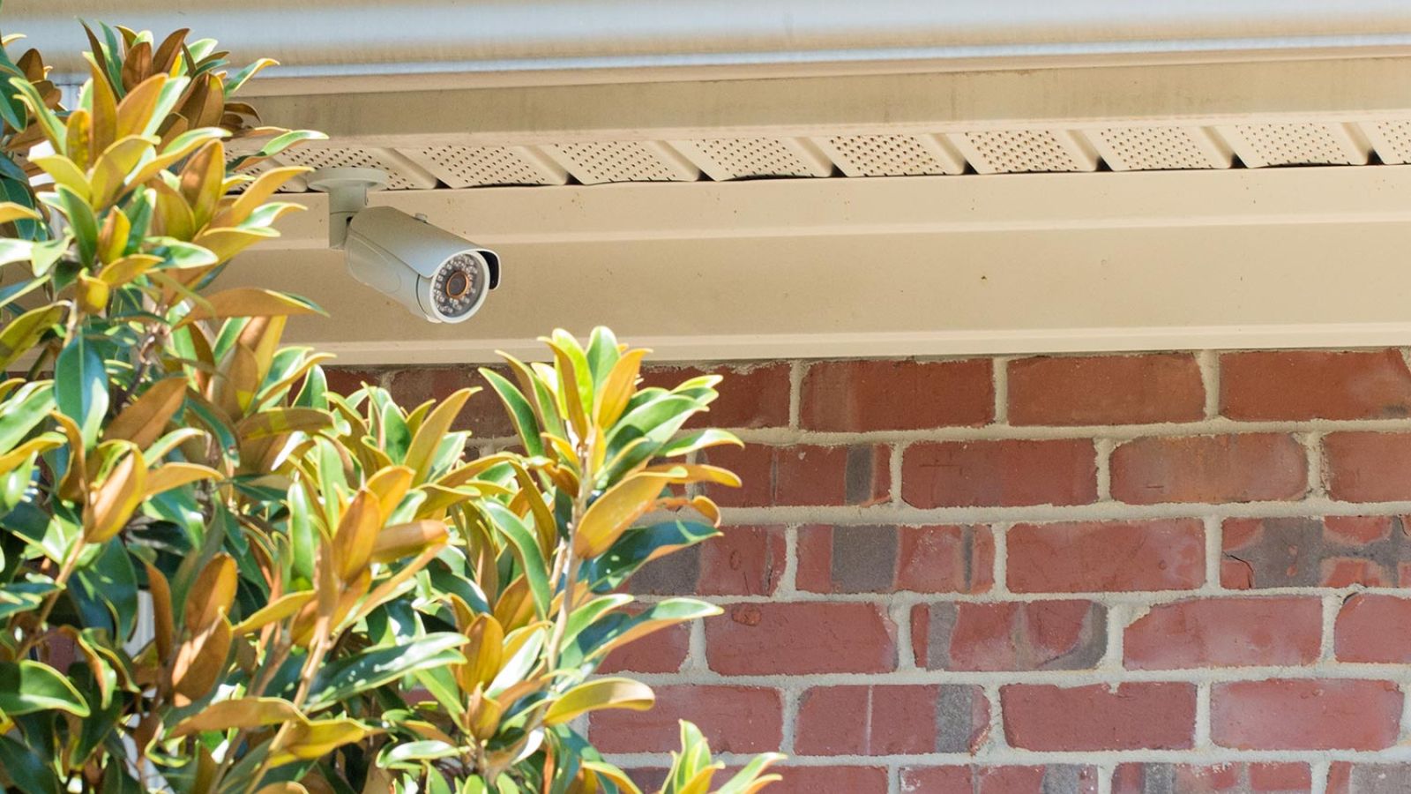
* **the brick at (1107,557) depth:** 2.7 m
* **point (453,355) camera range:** 2.7 m
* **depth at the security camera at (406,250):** 2.2 m
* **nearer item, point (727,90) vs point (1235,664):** point (727,90)
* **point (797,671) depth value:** 2.7 m
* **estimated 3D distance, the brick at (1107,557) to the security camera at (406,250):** 0.9 m
